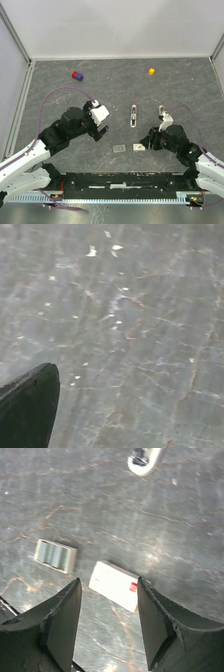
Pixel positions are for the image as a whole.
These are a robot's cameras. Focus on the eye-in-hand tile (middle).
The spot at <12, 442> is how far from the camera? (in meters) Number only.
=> 0.112
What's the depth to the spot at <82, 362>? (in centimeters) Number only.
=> 35.5
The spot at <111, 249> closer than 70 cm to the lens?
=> yes
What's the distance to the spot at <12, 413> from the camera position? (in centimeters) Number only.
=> 11.1
